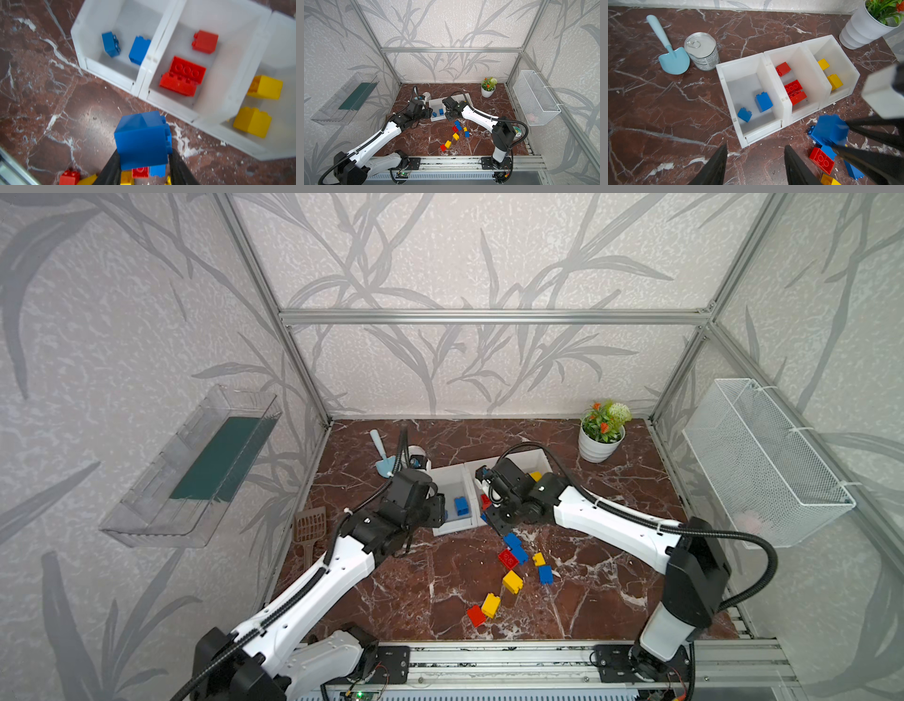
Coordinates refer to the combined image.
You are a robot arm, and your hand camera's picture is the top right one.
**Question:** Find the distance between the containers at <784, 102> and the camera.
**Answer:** That's 0.230m.

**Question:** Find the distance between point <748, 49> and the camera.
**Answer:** That's 0.362m.

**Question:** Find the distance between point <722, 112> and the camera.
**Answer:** That's 0.281m.

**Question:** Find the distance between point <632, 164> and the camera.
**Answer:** That's 0.221m.

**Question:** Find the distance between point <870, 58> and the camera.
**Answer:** That's 0.436m.

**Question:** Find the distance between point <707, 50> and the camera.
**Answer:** That's 0.269m.

